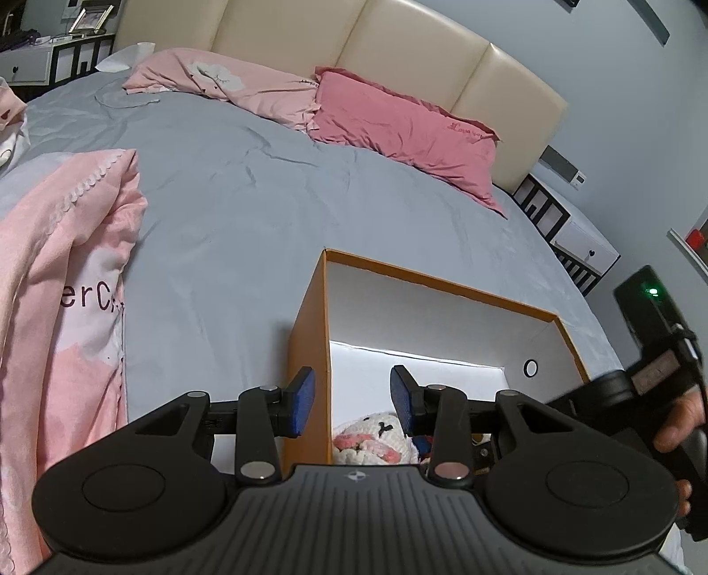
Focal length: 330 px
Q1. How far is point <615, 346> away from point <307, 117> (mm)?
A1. Roughly 1590mm.

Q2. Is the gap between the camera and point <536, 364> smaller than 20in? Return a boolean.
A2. True

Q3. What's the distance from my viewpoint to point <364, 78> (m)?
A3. 1.005m, roughly.

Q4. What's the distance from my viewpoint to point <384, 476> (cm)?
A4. 5.9cm, roughly.

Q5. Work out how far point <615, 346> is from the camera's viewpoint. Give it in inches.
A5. That's 47.0in.

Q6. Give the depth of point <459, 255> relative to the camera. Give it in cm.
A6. It's roughly 63.9cm from the lens.

